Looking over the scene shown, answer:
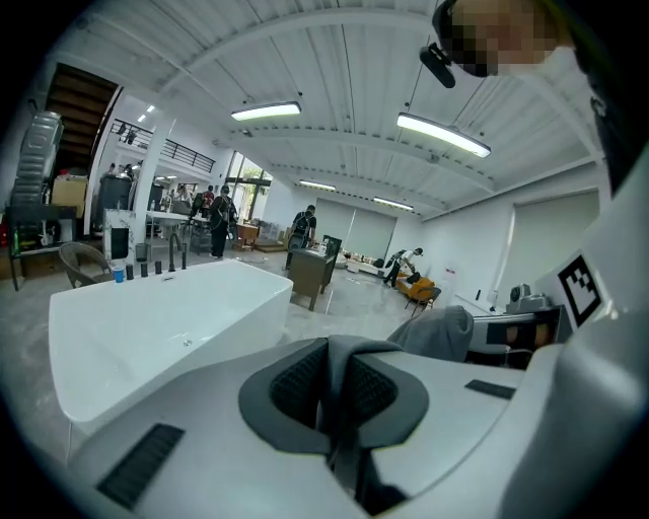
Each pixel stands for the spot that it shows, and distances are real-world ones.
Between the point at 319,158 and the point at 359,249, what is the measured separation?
2.92m

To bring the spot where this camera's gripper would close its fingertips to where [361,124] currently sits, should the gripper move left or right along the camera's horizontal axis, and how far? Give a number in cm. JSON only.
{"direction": "right", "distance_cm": 50.2}

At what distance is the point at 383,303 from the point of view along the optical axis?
10.225 feet

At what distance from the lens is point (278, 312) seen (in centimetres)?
113.0

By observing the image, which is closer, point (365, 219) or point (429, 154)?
point (429, 154)

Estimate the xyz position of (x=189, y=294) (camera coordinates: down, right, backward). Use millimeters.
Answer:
(178, -780, -678)

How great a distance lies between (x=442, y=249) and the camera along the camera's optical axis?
353.0cm

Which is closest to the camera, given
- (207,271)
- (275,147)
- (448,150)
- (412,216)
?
(207,271)

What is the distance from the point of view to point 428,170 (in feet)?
8.11

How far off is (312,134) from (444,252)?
158.25 inches

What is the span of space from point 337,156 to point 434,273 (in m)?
3.81

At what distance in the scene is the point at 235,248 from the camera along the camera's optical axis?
395.9 cm

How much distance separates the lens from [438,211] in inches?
152.78

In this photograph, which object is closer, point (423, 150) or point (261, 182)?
point (423, 150)

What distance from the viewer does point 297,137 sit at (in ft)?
7.64

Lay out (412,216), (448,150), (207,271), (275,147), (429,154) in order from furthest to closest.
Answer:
(412,216) → (275,147) → (429,154) → (448,150) → (207,271)

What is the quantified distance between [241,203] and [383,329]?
5.44m

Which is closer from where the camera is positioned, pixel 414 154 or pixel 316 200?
pixel 414 154

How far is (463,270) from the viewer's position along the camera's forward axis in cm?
258.9

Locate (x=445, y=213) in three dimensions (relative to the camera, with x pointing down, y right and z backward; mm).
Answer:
(-1438, 3402, -3716)

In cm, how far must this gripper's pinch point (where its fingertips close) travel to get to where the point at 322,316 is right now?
199.2

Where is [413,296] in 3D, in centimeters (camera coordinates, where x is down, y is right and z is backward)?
(83.0, 208.1, -345.1)

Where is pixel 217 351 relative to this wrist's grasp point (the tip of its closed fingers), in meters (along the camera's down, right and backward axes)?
(0.317, -0.471, -0.397)

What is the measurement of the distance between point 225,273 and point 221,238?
229.5cm

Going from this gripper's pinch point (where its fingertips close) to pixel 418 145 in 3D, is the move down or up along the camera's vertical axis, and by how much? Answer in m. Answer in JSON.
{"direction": "up", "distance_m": 1.947}

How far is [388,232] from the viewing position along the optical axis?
4649mm

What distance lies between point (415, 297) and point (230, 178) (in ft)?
21.68
